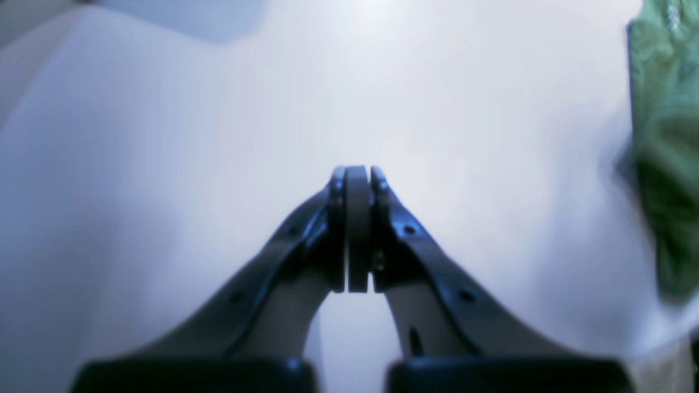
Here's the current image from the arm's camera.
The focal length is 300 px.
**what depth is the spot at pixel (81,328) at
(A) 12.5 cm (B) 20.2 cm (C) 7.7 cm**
(B) 20.2 cm

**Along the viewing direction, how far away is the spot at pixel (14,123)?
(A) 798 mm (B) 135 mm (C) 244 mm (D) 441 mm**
(C) 244 mm

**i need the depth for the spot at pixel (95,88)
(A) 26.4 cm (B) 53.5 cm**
(A) 26.4 cm

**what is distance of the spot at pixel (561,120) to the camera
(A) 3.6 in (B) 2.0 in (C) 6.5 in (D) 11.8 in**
(D) 11.8 in

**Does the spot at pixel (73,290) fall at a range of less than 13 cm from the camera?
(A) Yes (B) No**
(B) No

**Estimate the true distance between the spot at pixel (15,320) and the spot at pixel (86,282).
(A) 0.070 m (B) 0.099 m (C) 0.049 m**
(C) 0.049 m

